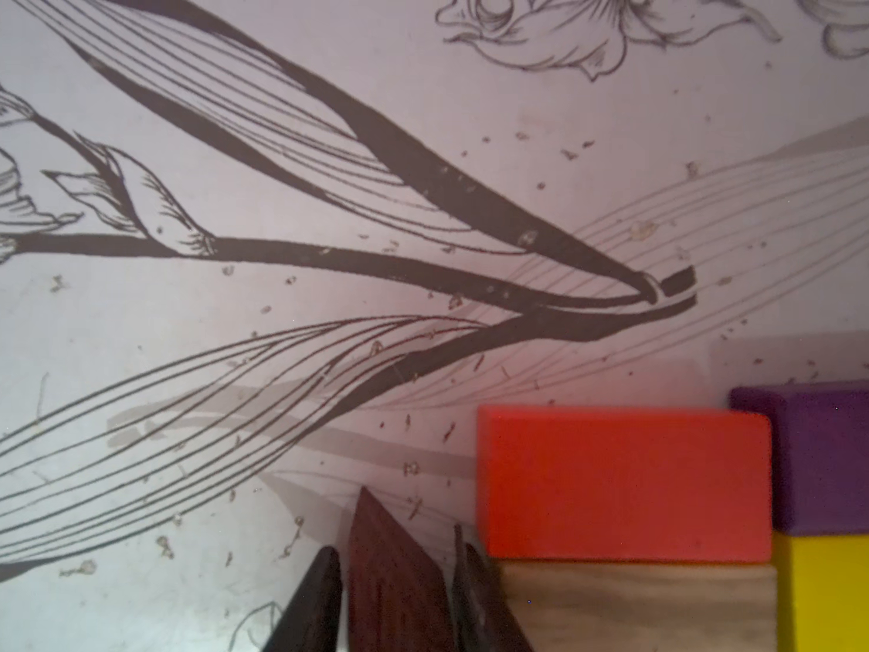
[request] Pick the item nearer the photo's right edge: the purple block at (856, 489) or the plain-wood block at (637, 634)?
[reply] the purple block
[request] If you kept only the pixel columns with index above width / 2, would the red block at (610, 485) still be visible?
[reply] yes
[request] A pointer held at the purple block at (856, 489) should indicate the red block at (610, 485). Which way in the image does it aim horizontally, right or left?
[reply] left
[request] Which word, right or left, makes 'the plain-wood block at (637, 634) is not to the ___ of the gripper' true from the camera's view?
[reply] left
